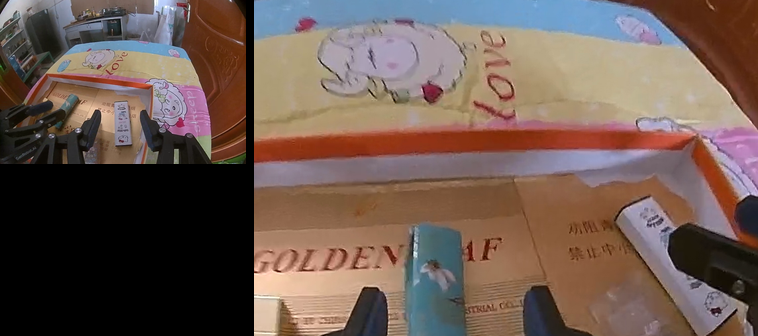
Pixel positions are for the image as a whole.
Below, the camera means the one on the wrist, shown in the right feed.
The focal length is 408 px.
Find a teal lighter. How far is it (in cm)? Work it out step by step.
Pixel: (436, 323)
Edge pixels: (407, 327), (466, 324)
Size in pixels = sqrt((466 - 407)^2 + (327 - 324)^2) = 59 px
Real size ≈ 2.2 cm
Distance = focal length * real size / size in pixels = 408 * 2.2 / 59 = 15.2 cm
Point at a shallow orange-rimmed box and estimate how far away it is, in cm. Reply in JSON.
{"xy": [409, 142], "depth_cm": 18.4}
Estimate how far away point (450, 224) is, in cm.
18.8
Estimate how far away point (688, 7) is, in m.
0.605
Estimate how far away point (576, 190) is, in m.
0.209
